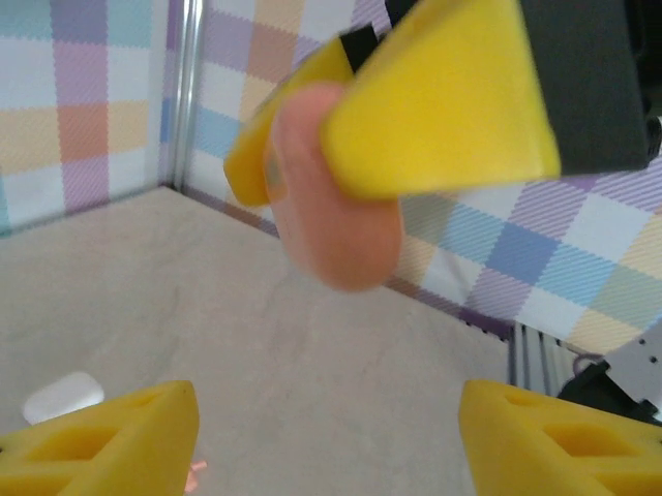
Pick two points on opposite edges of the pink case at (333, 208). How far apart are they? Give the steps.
Actual span: about 4.0 cm
Edges: (283, 106), (372, 288)
Span in pixels = sqrt((372 - 283)^2 + (288 - 106)^2) = 203 px
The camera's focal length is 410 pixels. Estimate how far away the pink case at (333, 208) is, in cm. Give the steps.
Distance from the camera = focal length * actual span / span in pixels = 410 * 4.0 / 203 = 8.1 cm
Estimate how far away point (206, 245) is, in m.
0.677
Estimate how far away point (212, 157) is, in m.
0.845
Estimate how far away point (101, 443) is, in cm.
7.1
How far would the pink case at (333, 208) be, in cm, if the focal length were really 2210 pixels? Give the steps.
Distance from the camera = focal length * actual span / span in pixels = 2210 * 4.0 / 203 = 43.5 cm
